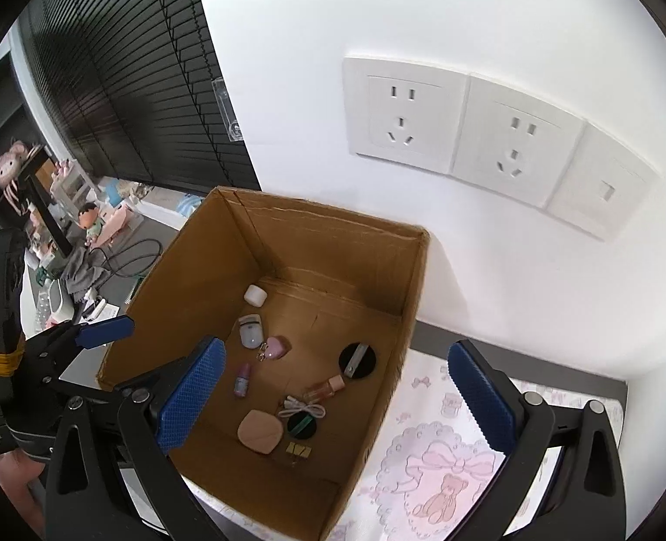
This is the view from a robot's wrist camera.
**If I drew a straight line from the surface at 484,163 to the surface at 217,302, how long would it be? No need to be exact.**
That's roughly 0.39 m.

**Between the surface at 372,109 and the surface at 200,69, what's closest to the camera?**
That would be the surface at 372,109.

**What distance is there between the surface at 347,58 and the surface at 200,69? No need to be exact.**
About 0.22 m.

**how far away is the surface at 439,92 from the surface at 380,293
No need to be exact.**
0.29 m

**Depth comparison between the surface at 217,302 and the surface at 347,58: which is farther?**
I'd go with the surface at 217,302.

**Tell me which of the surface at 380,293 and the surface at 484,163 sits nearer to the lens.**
The surface at 484,163 is closer.

